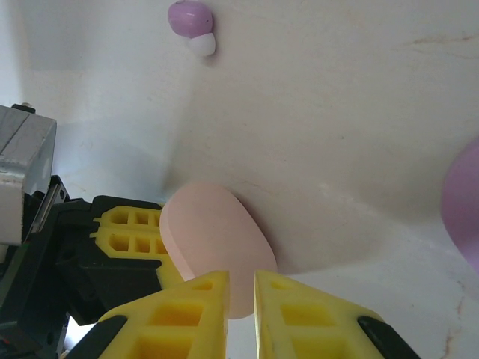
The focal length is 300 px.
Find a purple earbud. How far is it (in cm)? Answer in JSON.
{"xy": [190, 18], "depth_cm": 12.4}
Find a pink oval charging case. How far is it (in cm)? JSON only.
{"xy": [210, 233], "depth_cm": 12.0}
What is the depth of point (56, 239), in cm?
14.7
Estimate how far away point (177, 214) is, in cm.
11.7
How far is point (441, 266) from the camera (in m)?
0.103
